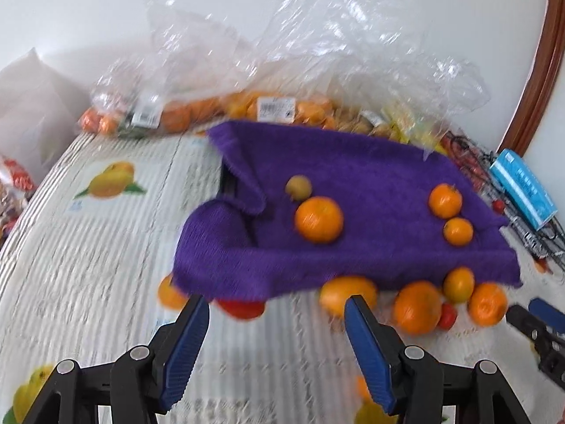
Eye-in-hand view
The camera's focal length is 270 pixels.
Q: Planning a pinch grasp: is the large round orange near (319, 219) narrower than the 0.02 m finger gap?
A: Nope
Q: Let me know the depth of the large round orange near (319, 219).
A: 8.7 in
